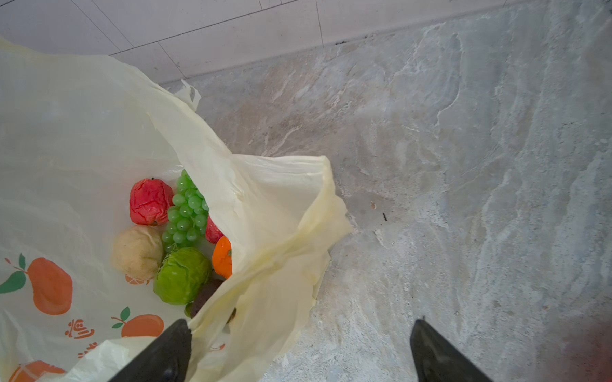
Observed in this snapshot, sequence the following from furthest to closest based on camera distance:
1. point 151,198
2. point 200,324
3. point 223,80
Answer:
point 223,80
point 151,198
point 200,324

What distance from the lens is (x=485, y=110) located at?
346mm

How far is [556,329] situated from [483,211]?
12.6cm

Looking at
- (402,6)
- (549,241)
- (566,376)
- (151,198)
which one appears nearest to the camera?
(566,376)

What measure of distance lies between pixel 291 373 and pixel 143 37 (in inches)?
23.25

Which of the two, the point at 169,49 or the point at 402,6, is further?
the point at 169,49

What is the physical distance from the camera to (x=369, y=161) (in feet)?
1.170

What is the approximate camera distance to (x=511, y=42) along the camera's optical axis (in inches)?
14.88

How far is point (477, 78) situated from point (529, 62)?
69 millimetres

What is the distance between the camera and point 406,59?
0.413 m

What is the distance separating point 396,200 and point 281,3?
361 millimetres

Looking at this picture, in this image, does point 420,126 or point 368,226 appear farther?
point 420,126

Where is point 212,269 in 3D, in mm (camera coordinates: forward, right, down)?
(327, -138, 108)

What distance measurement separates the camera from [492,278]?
0.880 ft

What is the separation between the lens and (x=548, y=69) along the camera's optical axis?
13.71 inches

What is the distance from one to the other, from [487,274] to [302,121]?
332 mm

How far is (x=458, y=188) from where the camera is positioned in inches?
12.32

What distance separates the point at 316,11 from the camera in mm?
412

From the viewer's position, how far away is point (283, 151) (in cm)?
40.0

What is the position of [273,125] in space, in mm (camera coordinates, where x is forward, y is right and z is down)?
(427, -62, -112)

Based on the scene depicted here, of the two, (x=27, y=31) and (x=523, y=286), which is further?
(x=27, y=31)

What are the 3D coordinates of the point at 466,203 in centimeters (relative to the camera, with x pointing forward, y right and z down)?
(30.4, 20.6, 1.6)

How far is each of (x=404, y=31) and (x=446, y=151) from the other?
9.51 inches
